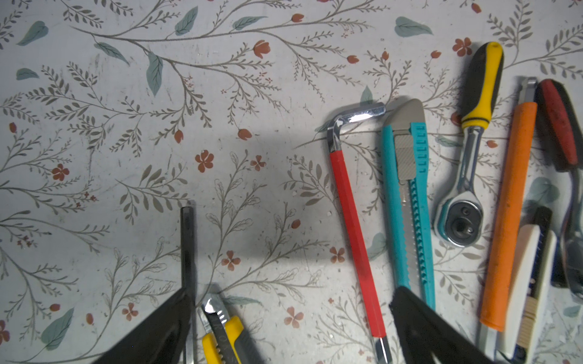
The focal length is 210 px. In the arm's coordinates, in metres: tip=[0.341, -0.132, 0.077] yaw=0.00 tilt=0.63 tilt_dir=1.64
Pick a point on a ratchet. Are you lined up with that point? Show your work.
Ratchet: at (460, 213)
Going straight down, the gripper lands at: (294, 267)
Error right in the image ≈ 0.118 m
Error up in the image ≈ 0.037 m
Image right, in the arm's axes = (cos(yaw), sin(yaw)) = (cos(0.00), sin(0.00)) = (1.000, 0.000)
Image up, in the arm's axes = (-sin(yaw), cos(yaw)) = (0.000, 1.000)
Move = error right × image right + error up × image up = 0.118 × (1.000, 0.000) + 0.037 × (0.000, 1.000) = (0.118, 0.037) m
Target = tip + move = (0.341, -0.132) + (0.118, 0.037) = (0.459, -0.095) m
Length of the move = √(0.118² + 0.037²) = 0.124 m
Lined up (within 0.02 m)? 0.124 ≥ 0.02, so no
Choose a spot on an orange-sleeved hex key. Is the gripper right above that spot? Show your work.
Orange-sleeved hex key: at (495, 301)
Going straight down, the gripper lands at: (294, 267)
Error right in the image ≈ 0.139 m
Error up in the image ≈ -0.019 m
Image right, in the arm's axes = (cos(yaw), sin(yaw)) = (cos(0.00), sin(0.00)) = (1.000, 0.000)
Image up, in the arm's axes = (-sin(yaw), cos(yaw)) = (0.000, 1.000)
Move = error right × image right + error up × image up = 0.139 × (1.000, 0.000) + (-0.019) × (0.000, 1.000) = (0.139, -0.019) m
Target = tip + move = (0.341, -0.132) + (0.139, -0.019) = (0.480, -0.151) m
Length of the move = √(0.139² + (-0.019)²) = 0.140 m
Lined up (within 0.02 m)? 0.140 ≥ 0.02, so no
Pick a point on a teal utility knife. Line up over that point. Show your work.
Teal utility knife: at (405, 148)
Going straight down, the gripper lands at: (294, 267)
Error right in the image ≈ 0.084 m
Error up in the image ≈ 0.082 m
Image right, in the arm's axes = (cos(yaw), sin(yaw)) = (cos(0.00), sin(0.00)) = (1.000, 0.000)
Image up, in the arm's axes = (-sin(yaw), cos(yaw)) = (0.000, 1.000)
Move = error right × image right + error up × image up = 0.084 × (1.000, 0.000) + 0.082 × (0.000, 1.000) = (0.084, 0.082) m
Target = tip + move = (0.341, -0.132) + (0.084, 0.082) = (0.425, -0.050) m
Length of the move = √(0.084² + 0.082²) = 0.117 m
Lined up to begin with (within 0.02 m)? 0.117 ≥ 0.02, so no
